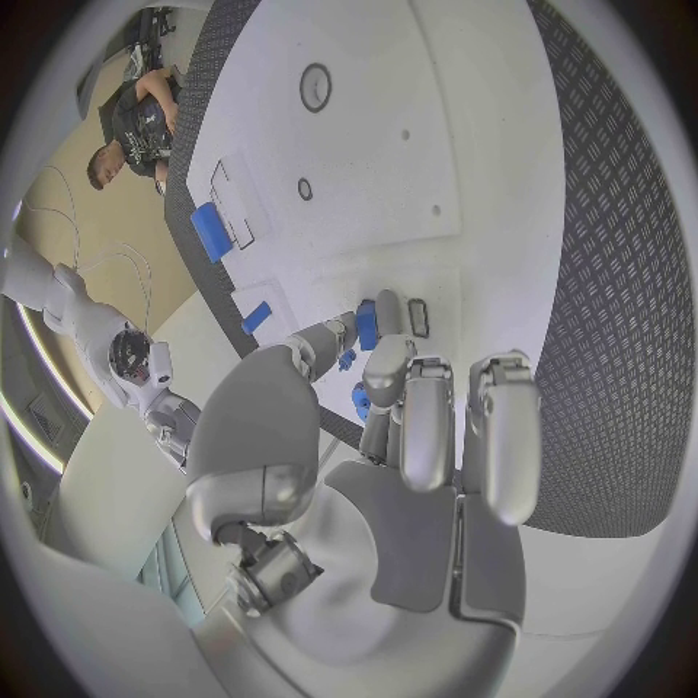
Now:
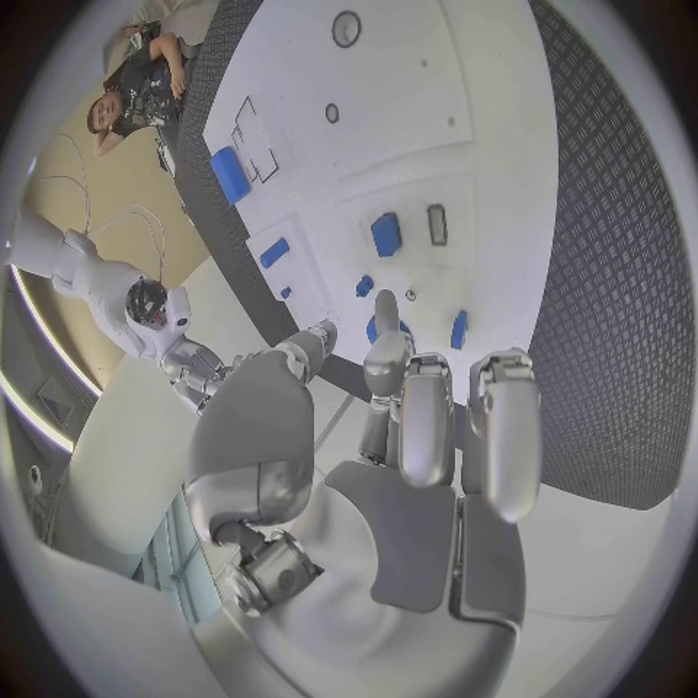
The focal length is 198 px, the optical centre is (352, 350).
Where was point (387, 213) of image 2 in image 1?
[366, 299]
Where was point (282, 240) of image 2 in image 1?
[265, 304]
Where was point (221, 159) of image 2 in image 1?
[202, 216]
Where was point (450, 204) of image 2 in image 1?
[432, 299]
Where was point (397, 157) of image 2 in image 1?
[376, 245]
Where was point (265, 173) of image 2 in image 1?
[242, 241]
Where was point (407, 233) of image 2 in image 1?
[388, 321]
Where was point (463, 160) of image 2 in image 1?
[449, 253]
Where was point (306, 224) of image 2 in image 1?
[286, 293]
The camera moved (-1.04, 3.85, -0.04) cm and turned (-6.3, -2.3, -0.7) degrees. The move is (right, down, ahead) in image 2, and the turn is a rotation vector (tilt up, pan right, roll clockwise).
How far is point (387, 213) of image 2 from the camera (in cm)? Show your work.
In image 1: (366, 299)
Lens distortion: too large to triangulate
Depth by eye ~ 13.2 cm
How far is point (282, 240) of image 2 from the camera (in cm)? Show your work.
In image 1: (265, 304)
Lens distortion: too large to triangulate
Depth by eye ~ 21.4 cm
